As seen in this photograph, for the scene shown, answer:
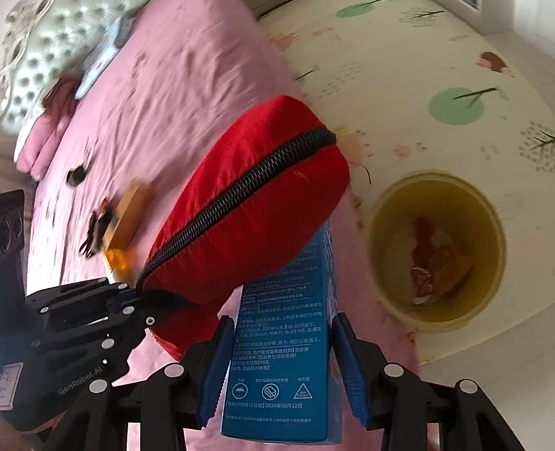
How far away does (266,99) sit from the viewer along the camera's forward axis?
1.134ft

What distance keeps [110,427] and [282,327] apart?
0.085 metres

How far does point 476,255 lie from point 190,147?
602 millimetres

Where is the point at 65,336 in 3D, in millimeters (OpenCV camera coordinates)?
(-105, 51, 89)

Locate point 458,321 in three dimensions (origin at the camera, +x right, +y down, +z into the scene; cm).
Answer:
(30.8, 15.3, 34.6)

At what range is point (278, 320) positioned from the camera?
11.7 centimetres

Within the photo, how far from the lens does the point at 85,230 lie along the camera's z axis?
1.768ft

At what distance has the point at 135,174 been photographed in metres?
0.436

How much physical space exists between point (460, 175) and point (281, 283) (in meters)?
0.738

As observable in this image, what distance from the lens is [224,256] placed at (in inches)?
4.33

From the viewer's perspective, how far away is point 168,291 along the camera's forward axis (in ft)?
0.434

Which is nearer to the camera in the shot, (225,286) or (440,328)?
(225,286)

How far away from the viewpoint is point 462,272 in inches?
19.79

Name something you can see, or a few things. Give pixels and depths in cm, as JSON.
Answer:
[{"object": "yellow bin", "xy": [438, 250], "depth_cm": 58.1}, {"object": "black zipper", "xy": [241, 198], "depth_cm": 9.7}, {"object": "blue box", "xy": [284, 353], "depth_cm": 10.3}]

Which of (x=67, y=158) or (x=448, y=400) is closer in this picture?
(x=448, y=400)

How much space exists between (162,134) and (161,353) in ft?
1.180

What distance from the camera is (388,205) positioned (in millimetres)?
484

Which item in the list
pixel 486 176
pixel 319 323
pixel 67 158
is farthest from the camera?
pixel 67 158
